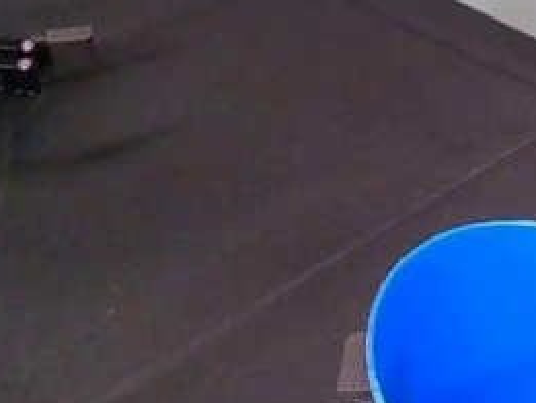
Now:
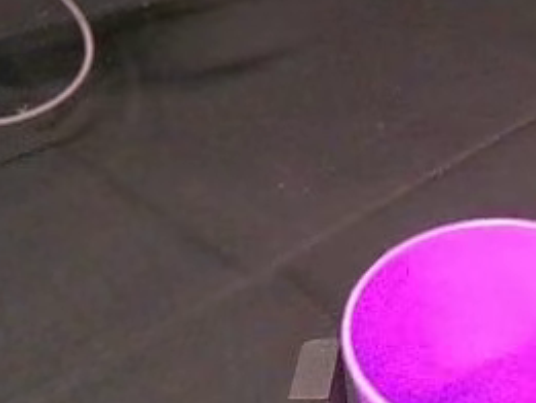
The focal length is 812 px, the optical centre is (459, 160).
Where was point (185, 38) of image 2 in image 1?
[72, 110]
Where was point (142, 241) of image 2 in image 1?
out of view
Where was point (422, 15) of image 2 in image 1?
[316, 83]
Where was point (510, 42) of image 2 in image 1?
[395, 121]
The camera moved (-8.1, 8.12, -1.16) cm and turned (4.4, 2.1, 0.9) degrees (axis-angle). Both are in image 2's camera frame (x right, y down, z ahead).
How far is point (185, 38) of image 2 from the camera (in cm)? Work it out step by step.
Match in image 1: (72, 110)
Lens distortion: small
With the camera's turn undone = (72, 110) rotated by (-4.4, -2.1, -0.9) degrees = (35, 179)
Shift in x = 35 - 185 = -150 px
Pixels from centre = 35 - 459 = -424 px
Depth = (focal length * move right - pixels from centre * move ahead) / shift = (812 * (-8.1) - (-424) * (-1.16)) / (-150) = (-6577.2 - 491.84) / (-150) = -7069.04 / (-150) = 47.1 cm
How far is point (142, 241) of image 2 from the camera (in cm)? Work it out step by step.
Match in image 1: out of view, so can't triangulate
Depth: about 31.0 cm
